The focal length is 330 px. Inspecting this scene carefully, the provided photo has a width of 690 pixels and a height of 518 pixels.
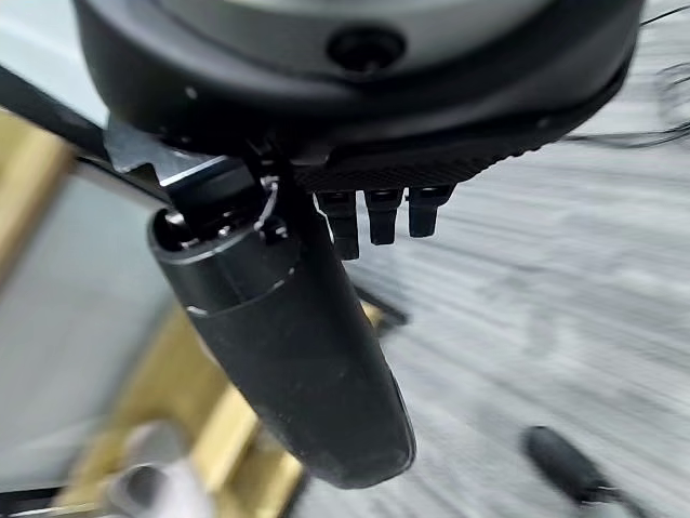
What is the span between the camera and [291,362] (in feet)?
0.218

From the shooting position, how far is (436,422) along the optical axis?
0.616 metres

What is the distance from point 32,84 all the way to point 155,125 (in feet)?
0.981

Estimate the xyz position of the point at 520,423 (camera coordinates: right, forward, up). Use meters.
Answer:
(0.298, 0.548, -0.279)

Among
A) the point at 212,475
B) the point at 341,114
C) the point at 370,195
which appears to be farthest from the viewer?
the point at 212,475

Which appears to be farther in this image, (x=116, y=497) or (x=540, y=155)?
(x=540, y=155)

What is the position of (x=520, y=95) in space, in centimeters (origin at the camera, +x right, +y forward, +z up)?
(2.6, 4.9, 2.4)

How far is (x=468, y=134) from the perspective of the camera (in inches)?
2.15

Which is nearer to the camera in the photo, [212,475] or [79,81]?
[79,81]

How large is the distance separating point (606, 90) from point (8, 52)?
406 mm

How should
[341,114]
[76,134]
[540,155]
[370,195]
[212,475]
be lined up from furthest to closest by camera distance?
[540,155] > [212,475] > [76,134] > [370,195] > [341,114]

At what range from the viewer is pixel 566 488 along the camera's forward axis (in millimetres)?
483

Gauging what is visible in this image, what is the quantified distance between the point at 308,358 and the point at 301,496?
0.814 metres

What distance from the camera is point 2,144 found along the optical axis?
320 mm

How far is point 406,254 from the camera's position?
2.634 ft

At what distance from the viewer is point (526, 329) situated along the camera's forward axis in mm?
603

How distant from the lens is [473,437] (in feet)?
1.884

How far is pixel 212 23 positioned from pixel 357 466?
3.74 inches

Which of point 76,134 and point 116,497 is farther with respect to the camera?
point 116,497

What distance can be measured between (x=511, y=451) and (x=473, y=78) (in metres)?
0.655

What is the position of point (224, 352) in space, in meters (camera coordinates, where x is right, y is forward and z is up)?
(-0.024, 0.065, -0.019)

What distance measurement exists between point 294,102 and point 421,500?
0.715 metres

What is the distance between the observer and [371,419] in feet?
0.258
